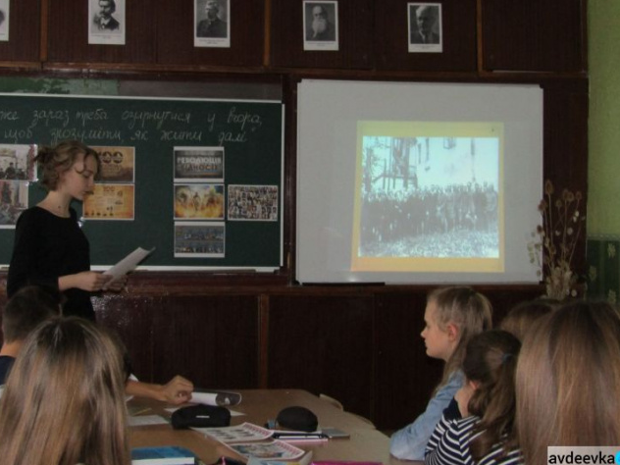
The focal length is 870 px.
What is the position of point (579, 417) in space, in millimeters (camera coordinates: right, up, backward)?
(424, -291, -1369)

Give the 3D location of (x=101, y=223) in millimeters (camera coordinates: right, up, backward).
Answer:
(-1239, 55, -5157)

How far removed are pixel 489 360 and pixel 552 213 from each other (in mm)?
3507

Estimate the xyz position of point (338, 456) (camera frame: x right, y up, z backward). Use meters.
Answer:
(0.08, -0.62, -2.41)

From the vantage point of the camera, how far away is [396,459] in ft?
7.95

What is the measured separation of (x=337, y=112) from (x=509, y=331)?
2926mm

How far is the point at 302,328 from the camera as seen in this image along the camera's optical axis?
17.1 ft

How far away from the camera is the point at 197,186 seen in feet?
17.2

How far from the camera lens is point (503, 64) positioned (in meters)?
5.42

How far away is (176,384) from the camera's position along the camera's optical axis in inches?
116

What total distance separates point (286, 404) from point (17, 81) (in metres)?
2.98

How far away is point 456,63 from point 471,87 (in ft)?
0.59

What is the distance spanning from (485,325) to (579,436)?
157 cm

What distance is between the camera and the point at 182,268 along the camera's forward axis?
522 centimetres

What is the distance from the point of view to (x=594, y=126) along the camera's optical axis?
17.9 ft

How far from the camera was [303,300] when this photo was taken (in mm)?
5220

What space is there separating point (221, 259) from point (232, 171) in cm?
54

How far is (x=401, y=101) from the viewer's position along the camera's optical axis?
211 inches
